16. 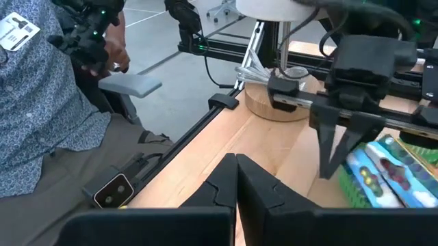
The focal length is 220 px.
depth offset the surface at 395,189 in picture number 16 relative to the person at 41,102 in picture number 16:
-342 mm
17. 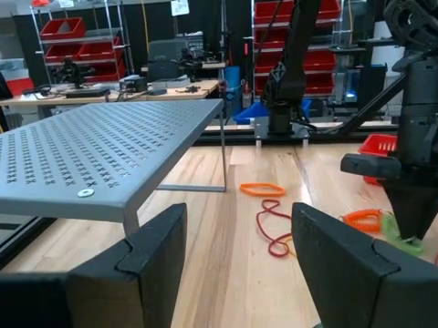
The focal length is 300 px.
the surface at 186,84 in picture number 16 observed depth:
2125 mm
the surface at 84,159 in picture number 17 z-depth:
240 mm
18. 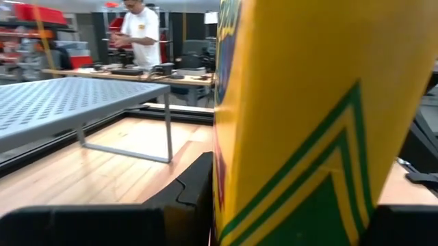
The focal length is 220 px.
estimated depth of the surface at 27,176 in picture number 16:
540 mm
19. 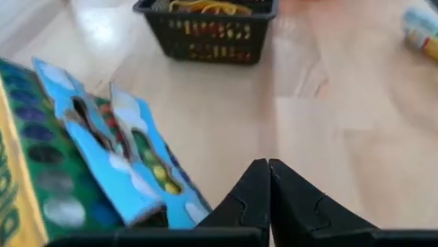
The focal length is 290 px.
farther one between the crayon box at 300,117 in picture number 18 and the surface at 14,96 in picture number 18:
The surface at 14,96 in picture number 18
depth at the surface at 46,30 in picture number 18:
2217 mm
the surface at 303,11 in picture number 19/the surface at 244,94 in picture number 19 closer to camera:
The surface at 244,94 in picture number 19
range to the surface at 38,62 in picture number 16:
532 mm
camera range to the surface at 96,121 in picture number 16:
690 mm
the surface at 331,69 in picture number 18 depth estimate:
44 mm
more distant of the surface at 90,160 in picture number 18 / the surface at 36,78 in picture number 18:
The surface at 36,78 in picture number 18
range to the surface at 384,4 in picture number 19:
343 mm
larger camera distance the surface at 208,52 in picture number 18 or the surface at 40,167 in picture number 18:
The surface at 208,52 in picture number 18
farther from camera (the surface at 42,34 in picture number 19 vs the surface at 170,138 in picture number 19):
The surface at 42,34 in picture number 19
